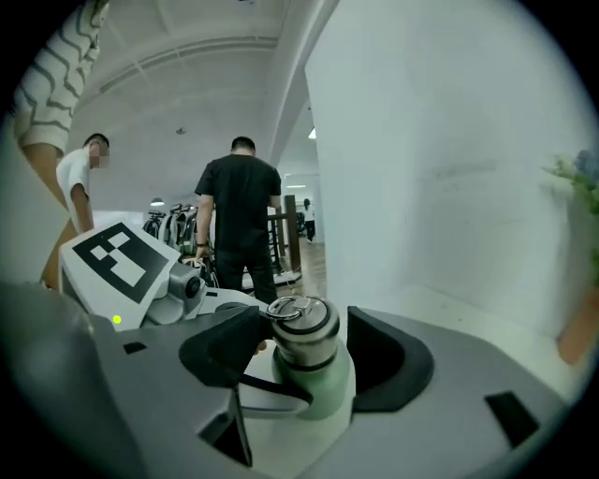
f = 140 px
* **the surface at [354, 281] range from camera:** 61.7 centimeters.
* **the metal lid at [301, 328] depth (from camera):** 7.9 centimeters.
* **distance the surface at [354, 281] to the surface at [361, 239]:** 20.5 centimeters.
* **the surface at [218, 295] depth:** 12.3 centimeters.
* **the surface at [406, 268]-the surface at [383, 278] closer to camera:** The surface at [406, 268].
* **depth of the surface at [308, 349]:** 7.5 centimeters.
* **distance the metal lid at [301, 328] to the surface at [308, 349]:** 1.4 centimeters.
* **depth of the surface at [361, 239]:** 54.3 centimeters.
